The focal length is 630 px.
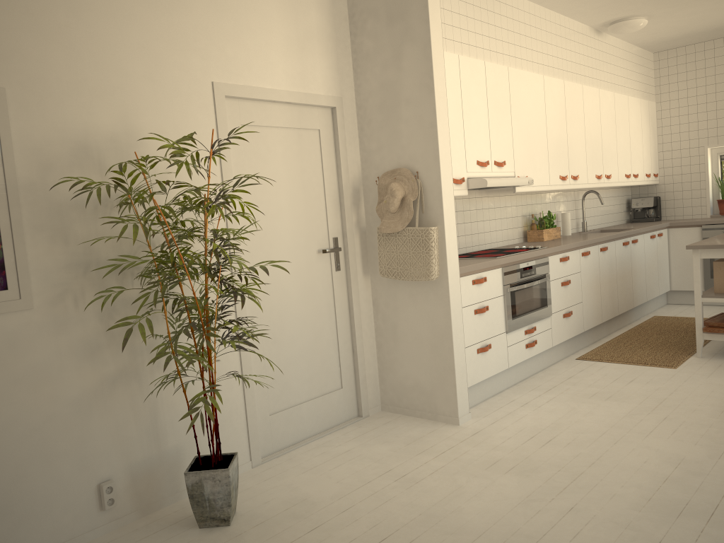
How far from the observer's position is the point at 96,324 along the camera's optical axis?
273cm

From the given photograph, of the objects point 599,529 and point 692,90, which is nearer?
point 599,529

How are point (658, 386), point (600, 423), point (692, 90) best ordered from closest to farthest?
point (600, 423)
point (658, 386)
point (692, 90)

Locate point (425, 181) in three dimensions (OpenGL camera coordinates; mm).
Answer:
(377, 505, -3699)

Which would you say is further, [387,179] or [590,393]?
[590,393]

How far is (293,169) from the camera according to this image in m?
3.64

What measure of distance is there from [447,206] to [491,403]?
137 centimetres

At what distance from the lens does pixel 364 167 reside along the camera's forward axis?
4.00 metres

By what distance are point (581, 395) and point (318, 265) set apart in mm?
1932

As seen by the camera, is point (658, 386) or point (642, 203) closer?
point (658, 386)

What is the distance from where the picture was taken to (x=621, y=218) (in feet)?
24.5

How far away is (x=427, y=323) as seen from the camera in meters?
3.81

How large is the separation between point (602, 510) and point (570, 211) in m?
4.26

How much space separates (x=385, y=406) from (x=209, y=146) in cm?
202

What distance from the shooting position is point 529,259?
4.56 m

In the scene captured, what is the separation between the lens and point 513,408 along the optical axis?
156 inches

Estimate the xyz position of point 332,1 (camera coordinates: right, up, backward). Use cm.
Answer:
(-18, 162, -384)

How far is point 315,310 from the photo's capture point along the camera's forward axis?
3766 millimetres

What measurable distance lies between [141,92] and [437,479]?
2.30 m

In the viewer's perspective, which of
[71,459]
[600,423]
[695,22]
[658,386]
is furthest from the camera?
[695,22]

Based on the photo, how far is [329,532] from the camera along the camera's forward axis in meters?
2.60

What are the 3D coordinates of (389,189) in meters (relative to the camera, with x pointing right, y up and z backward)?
(0.16, 0.46, -3.73)

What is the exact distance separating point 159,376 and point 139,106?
126 centimetres
